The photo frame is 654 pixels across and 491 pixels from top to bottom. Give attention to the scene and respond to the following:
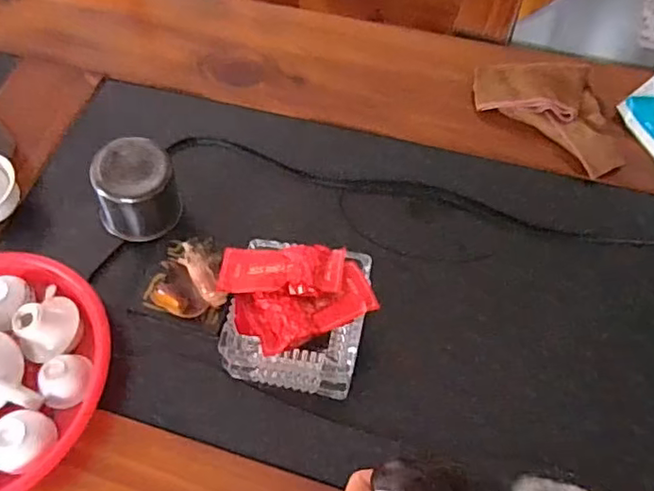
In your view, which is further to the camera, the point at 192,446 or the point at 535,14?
the point at 535,14

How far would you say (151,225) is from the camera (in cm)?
65.1

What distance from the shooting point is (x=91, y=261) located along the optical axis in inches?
25.58

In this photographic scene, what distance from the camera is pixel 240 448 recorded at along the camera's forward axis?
0.54m

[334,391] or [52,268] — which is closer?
[334,391]

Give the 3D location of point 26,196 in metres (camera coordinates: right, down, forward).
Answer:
(-0.349, -0.057, 0.693)

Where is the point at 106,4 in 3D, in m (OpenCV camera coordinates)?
(-0.319, -0.348, 0.861)

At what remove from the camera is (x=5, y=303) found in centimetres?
59.2

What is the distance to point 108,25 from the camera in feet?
2.75

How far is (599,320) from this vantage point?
59.0 cm

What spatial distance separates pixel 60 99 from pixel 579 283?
0.65m

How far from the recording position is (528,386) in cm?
57.6

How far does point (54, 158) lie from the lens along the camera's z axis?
0.71 m

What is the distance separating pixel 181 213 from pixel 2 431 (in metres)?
0.28

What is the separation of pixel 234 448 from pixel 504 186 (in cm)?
40.8

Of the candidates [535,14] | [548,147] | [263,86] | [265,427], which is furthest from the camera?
[535,14]

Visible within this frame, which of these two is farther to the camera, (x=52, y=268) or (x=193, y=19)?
(x=193, y=19)

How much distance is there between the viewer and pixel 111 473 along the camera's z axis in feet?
1.77

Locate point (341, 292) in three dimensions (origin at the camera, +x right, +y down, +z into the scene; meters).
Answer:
(0.013, 0.042, 0.535)

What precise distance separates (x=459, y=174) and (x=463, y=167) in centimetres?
1.1

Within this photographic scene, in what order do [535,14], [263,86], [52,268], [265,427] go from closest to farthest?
[265,427] < [52,268] < [263,86] < [535,14]

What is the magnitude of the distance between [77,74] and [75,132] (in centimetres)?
9.8

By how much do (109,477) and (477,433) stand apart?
339 mm
